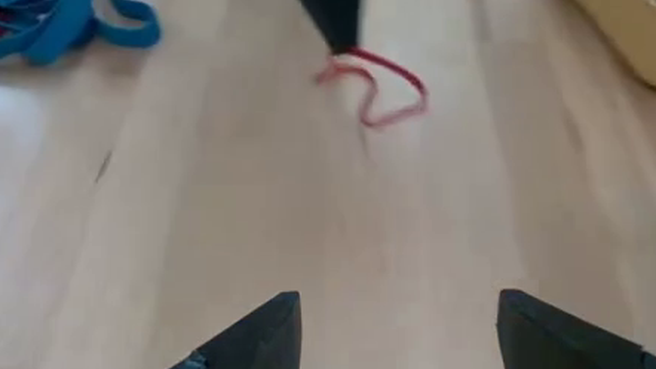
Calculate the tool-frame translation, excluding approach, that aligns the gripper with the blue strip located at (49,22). Left: 21.1 cm / up: 7.7 cm.
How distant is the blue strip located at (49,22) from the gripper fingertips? 34.0 cm.
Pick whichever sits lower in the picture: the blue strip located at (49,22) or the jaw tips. The jaw tips.
